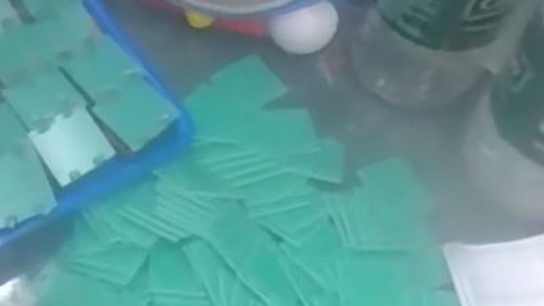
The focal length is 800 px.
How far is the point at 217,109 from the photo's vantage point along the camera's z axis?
62.2 cm

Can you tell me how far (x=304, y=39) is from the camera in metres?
0.64

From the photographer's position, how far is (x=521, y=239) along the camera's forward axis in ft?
2.01

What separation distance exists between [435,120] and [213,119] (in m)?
0.18

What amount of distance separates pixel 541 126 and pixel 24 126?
0.34 metres

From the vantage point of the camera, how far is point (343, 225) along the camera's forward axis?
0.59m

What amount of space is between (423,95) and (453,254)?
0.476 feet

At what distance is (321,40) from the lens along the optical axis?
0.65 meters

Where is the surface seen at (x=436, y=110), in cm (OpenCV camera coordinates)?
(13.2, -3.4, 67.0)

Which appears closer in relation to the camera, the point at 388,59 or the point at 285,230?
the point at 285,230

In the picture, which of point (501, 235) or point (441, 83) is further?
point (441, 83)

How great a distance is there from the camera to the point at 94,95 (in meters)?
0.56

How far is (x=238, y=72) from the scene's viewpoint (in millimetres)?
653

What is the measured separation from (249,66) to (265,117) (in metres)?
0.05

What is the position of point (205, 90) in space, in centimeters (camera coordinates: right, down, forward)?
(-5.3, -5.0, 63.2)

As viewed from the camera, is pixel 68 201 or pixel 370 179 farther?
pixel 370 179

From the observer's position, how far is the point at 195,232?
55.2cm

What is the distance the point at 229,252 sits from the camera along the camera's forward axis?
1.816 feet

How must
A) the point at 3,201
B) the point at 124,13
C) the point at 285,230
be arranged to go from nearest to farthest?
the point at 3,201
the point at 285,230
the point at 124,13

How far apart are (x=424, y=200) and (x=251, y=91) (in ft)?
0.51

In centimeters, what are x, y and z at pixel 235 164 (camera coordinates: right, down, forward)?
(-2.7, 0.9, 59.6)

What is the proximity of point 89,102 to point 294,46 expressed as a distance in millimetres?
181

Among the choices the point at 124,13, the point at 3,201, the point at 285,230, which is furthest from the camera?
the point at 124,13
